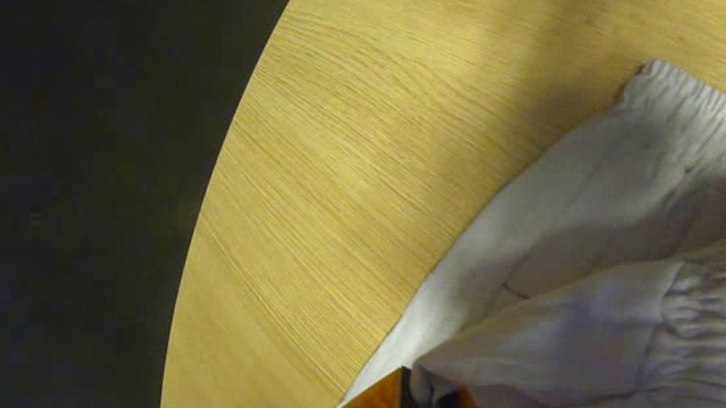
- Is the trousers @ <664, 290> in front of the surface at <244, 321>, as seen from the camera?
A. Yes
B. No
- A
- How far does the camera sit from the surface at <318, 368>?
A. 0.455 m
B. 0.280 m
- B
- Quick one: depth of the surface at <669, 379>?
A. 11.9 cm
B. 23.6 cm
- A
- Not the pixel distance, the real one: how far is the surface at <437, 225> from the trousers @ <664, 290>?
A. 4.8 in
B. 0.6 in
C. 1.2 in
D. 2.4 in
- A
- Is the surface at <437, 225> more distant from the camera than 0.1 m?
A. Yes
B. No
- A
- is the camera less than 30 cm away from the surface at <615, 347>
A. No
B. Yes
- B
